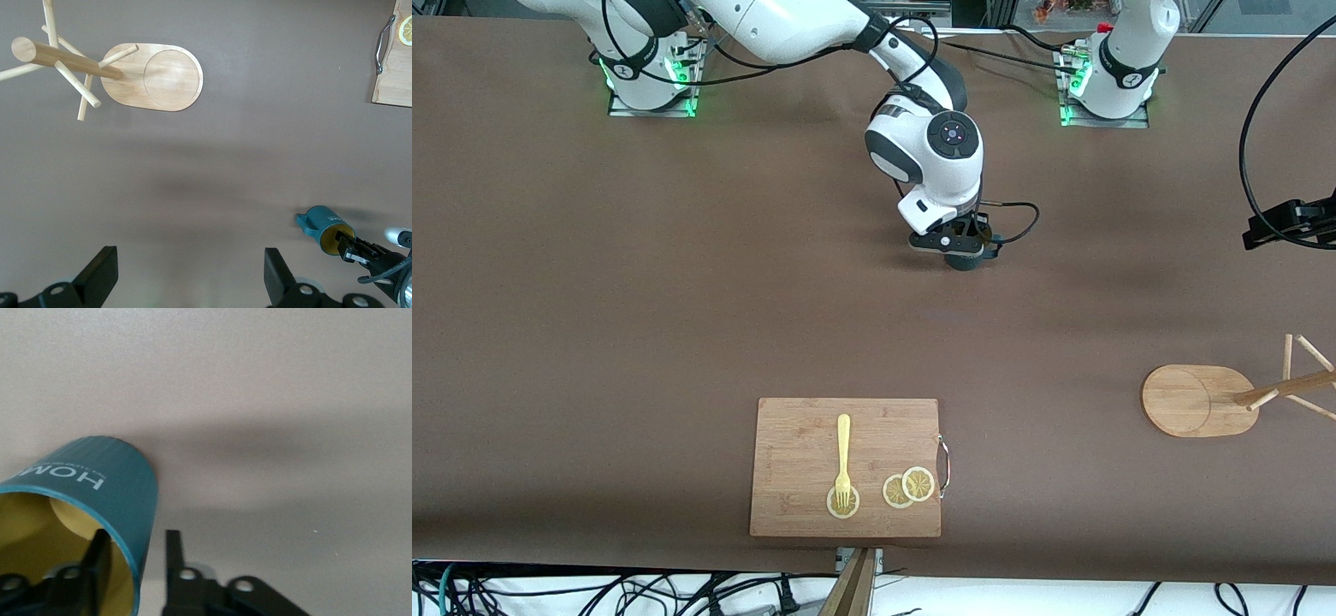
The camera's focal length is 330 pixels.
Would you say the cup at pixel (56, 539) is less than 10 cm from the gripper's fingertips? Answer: Yep
